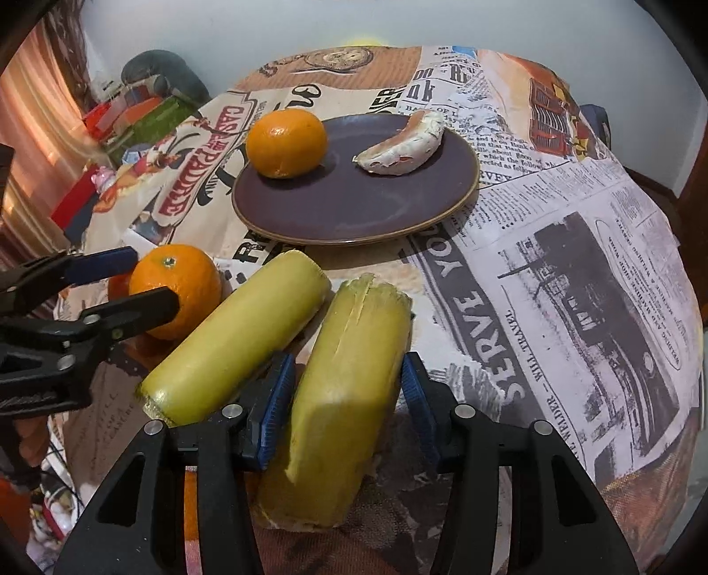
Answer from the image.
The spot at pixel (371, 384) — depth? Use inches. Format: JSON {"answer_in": 3.7}
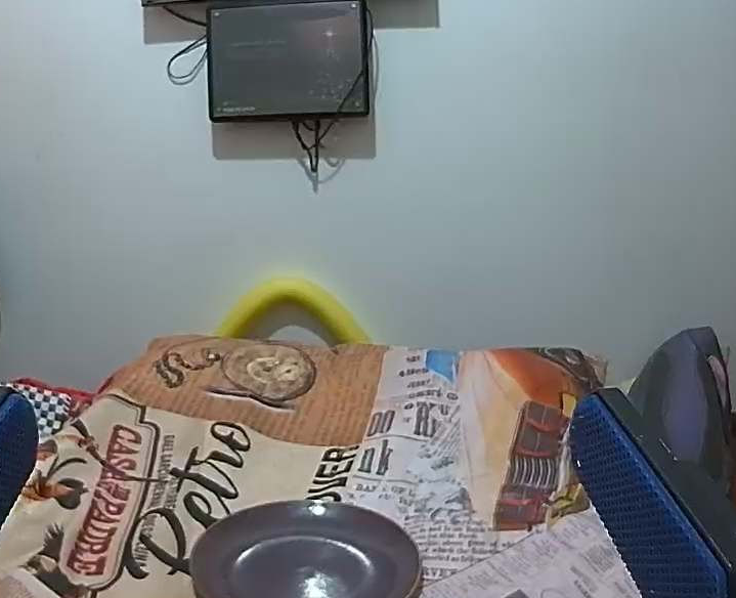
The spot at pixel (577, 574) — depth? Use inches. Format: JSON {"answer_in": 19.6}
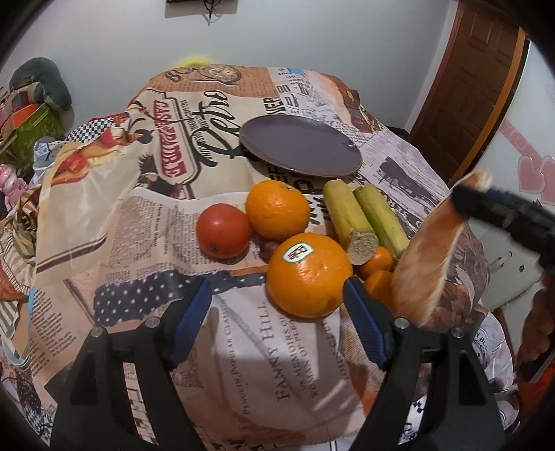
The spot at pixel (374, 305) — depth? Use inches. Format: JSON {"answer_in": 3.3}
